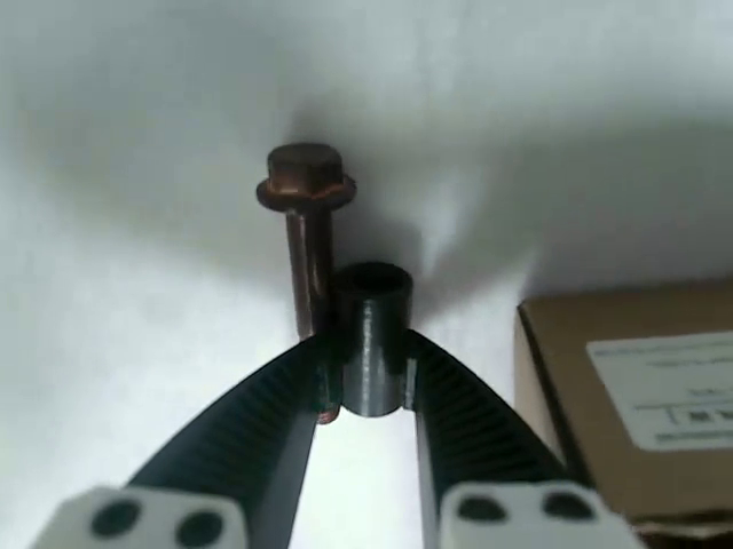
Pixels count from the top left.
is the surface at 84,478 behind the surface at 272,47 depth-wise
Format: JSON
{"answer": true}

Please determine how far apart the surface at 541,348 and the surface at 84,478 are. (in inches) Format: JSON
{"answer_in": 5.7}

What distance separates the surface at 189,71 from the surface at 652,41 in inches? Format: JSON
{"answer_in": 3.5}

